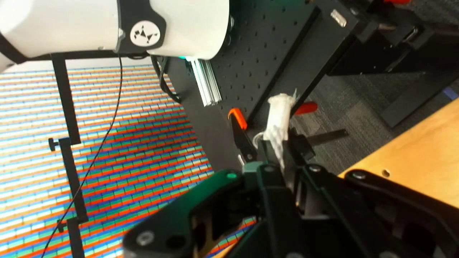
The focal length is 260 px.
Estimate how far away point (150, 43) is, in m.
0.348
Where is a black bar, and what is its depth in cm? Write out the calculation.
Location: (64, 142)
Endpoints: (63, 138), (82, 221)
Size in pixels = sqrt((82 - 63)**2 + (221 - 138)**2) = 85 px
Real size ~ 24.7 cm
Distance from the camera = focal length * real size / size in pixels = 260 * 24.7 / 85 = 75.6 cm
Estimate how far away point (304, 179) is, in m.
0.124
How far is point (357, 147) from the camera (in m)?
1.156
